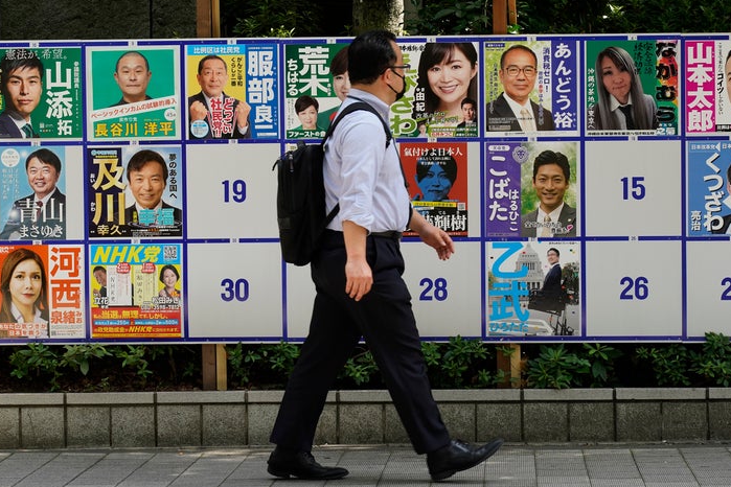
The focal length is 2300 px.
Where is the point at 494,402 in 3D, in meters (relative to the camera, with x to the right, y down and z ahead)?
(0.77, 0.96, 13.83)

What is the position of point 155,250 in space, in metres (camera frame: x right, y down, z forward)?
(-1.29, 0.04, 14.15)

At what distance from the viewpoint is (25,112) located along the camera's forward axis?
1421 centimetres

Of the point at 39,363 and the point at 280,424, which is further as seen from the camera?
the point at 39,363

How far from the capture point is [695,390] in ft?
45.0

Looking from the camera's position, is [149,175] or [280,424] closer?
[280,424]

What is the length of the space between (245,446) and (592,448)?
6.98 ft

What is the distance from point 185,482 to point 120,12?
855cm

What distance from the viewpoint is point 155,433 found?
14.0 meters

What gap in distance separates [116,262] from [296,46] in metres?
1.74

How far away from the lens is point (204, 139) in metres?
14.1

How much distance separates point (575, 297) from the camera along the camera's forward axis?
550 inches

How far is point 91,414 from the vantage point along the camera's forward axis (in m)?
14.1

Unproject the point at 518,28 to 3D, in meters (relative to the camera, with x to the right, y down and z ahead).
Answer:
(0.97, -1.36, 14.55)

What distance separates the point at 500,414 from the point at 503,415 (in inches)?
0.8

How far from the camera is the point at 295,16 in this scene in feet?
58.8

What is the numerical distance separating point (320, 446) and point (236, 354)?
77 cm

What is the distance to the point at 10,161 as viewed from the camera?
1420 centimetres

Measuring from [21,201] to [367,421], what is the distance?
2540 mm

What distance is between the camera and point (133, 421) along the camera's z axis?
14057 millimetres
